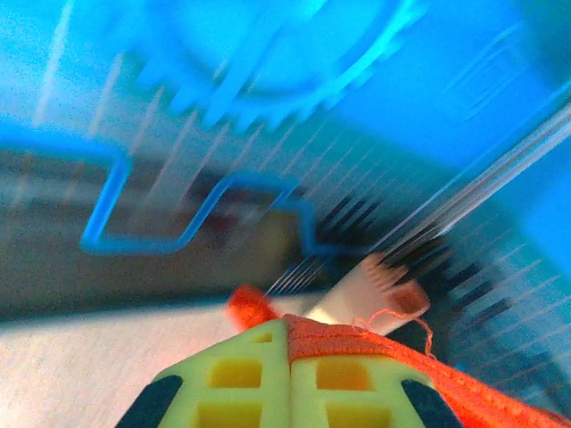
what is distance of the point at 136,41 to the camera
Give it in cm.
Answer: about 24.8 centimeters
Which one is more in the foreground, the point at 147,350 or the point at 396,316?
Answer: the point at 147,350
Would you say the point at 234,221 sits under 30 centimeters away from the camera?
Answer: nope
